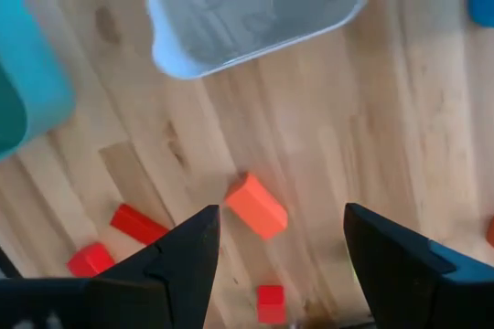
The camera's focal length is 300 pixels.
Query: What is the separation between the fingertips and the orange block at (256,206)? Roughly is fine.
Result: 17 centimeters
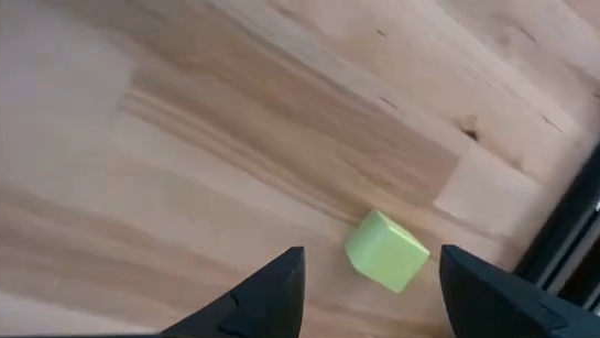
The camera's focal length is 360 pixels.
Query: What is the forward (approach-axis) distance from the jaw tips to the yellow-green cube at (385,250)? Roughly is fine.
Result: 7 centimeters
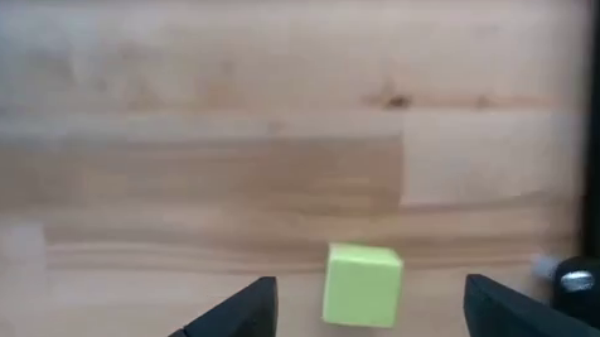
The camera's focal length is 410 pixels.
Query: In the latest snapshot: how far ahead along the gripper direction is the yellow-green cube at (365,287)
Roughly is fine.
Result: 6 centimeters
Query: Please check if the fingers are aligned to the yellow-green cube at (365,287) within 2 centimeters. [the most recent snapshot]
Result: no
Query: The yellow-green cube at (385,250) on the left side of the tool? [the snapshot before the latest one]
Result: no
